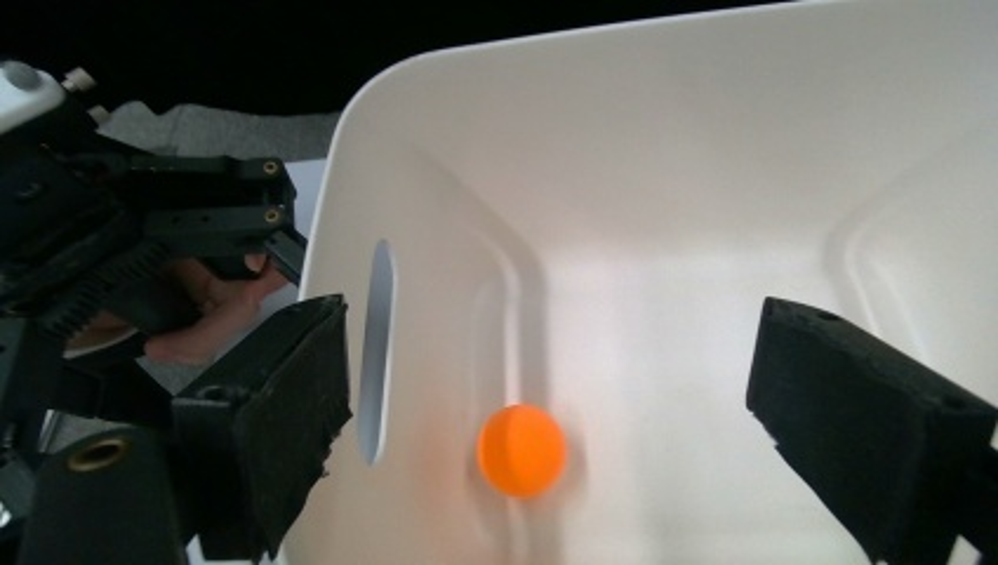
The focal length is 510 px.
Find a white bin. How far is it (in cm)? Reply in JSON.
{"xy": [615, 180], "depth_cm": 24.1}
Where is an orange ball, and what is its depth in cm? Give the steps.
Location: (521, 439)
Endpoints: (522, 406), (522, 495)
Size in the image = 495 - 406 = 89 px
True size ~ 3.9 cm
Distance from the camera = focal length * true size / size in the image = 510 * 3.9 / 89 = 22.3 cm
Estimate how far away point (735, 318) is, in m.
0.268
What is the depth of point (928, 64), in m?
0.189
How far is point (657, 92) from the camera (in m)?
0.198
